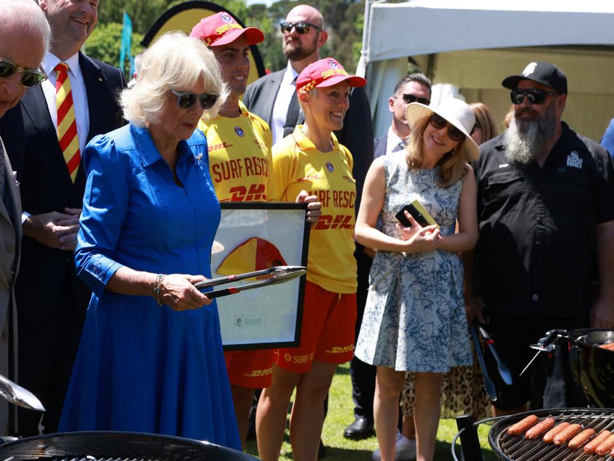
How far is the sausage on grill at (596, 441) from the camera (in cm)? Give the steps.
Edges: (583, 447), (613, 443)
Real size: about 9.3 cm
Apparent size = sqrt((613 - 583)^2 + (447 - 443)^2) = 30 px
Focal length: about 870 px
Distance = focal length * real size / apparent size = 870 * 9.3 / 30 = 269.7 cm
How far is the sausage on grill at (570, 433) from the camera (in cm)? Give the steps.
Edges: (554, 444), (579, 424)
Real size: about 9.9 cm
Apparent size = sqrt((579 - 554)^2 + (444 - 424)^2) = 32 px
Distance = focal length * real size / apparent size = 870 * 9.9 / 32 = 269.2 cm
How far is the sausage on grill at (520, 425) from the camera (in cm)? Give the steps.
Edges: (508, 434), (537, 416)
Real size: about 10.8 cm
Apparent size = sqrt((537 - 508)^2 + (434 - 416)^2) = 34 px
Distance = focal length * real size / apparent size = 870 * 10.8 / 34 = 276.4 cm
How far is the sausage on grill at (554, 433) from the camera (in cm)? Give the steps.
Edges: (565, 422), (545, 442)
Real size: about 8.9 cm
Apparent size = sqrt((565 - 545)^2 + (442 - 422)^2) = 28 px
Distance = focal length * real size / apparent size = 870 * 8.9 / 28 = 276.5 cm
